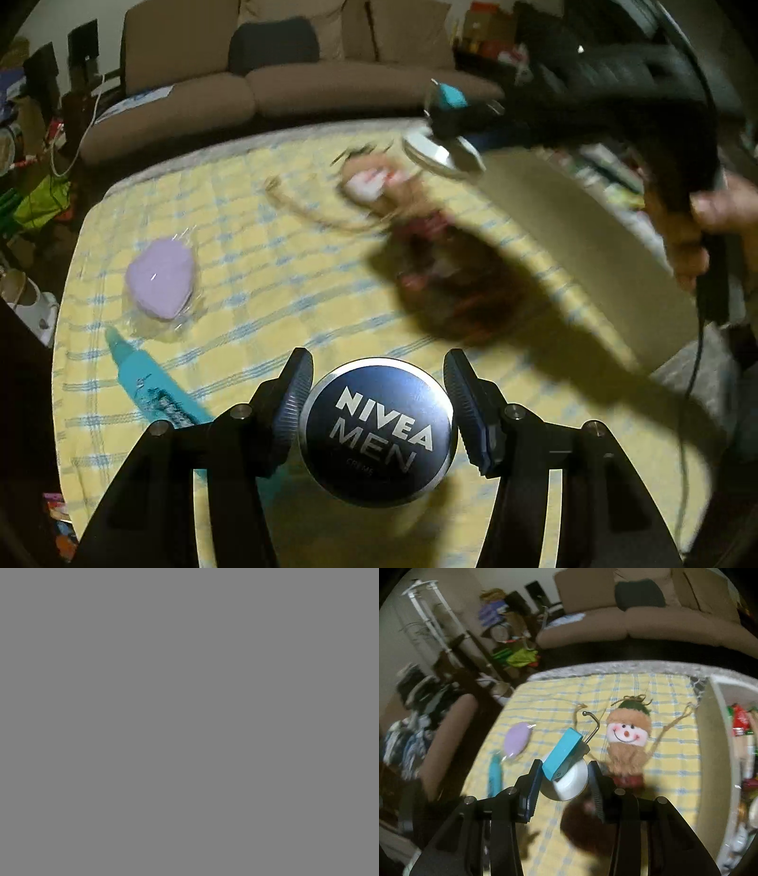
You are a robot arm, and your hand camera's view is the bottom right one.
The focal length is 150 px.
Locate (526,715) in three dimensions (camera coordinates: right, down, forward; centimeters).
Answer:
(-10.2, -2.6, 37.5)

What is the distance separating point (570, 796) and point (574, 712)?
8.74 inches

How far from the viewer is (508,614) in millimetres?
1153

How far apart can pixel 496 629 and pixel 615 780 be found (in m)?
1.705

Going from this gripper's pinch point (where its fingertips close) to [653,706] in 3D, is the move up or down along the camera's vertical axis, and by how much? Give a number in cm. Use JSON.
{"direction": "up", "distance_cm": 7.4}

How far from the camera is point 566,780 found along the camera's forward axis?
11.3cm

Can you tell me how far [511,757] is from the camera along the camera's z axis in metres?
0.304

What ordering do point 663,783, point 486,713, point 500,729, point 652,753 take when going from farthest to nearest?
point 486,713, point 500,729, point 652,753, point 663,783

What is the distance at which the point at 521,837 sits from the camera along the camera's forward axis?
7.62 inches

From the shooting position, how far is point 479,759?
34.4cm

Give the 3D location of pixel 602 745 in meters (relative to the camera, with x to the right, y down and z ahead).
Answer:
(0.064, 0.035, 0.247)

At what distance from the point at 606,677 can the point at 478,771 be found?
16.19 inches

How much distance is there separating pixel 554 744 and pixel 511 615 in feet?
5.350

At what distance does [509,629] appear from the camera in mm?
1223

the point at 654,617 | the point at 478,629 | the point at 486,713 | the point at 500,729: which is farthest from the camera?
the point at 478,629

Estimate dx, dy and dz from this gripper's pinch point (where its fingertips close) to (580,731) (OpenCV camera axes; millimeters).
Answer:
(28, -26, 153)

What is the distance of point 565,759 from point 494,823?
0.065 metres

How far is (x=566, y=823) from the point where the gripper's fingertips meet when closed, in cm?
12.9

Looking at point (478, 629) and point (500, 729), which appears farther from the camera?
point (478, 629)

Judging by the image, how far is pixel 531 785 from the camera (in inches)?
3.19

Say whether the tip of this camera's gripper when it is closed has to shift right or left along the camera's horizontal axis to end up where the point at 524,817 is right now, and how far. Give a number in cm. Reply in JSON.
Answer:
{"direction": "left", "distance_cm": 2.2}

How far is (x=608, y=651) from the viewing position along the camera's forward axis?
30.54 inches

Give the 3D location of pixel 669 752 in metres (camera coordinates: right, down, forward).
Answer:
(0.169, 0.044, 0.189)

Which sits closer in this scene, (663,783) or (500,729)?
(663,783)

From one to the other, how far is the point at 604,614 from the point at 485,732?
1126 millimetres

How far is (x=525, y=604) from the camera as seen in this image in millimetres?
1201

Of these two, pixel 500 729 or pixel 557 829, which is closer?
pixel 557 829
